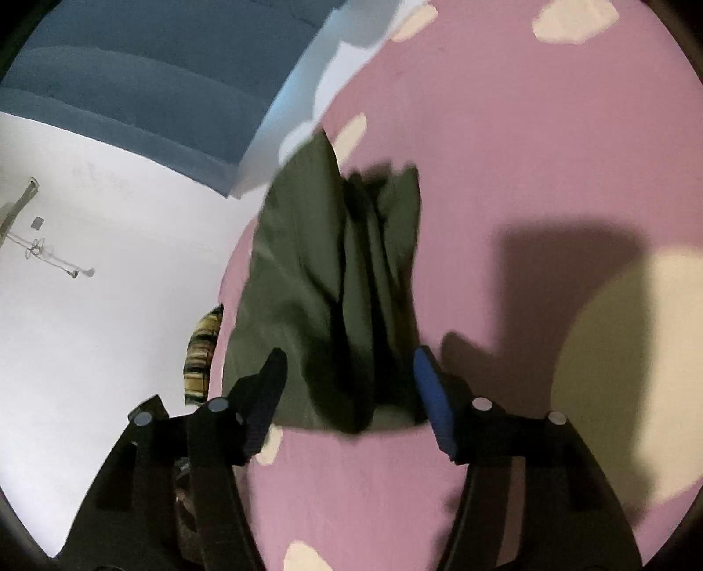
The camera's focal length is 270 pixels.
- Which would the camera see as farther away: the point at (495,275) or the point at (544,259)?
- the point at (495,275)
- Which would the camera see as farther away: the point at (229,249) or the point at (550,244)?
- the point at (229,249)
- Which would the camera see as farther away: the point at (313,472) or the point at (405,326)?
- the point at (313,472)
- Please tell me the depth of the point at (263,499) as seen from the camera.
- 0.243 metres
- Using depth, how far is the point at (495,275) from the point at (405,326)?
- 0.064 metres
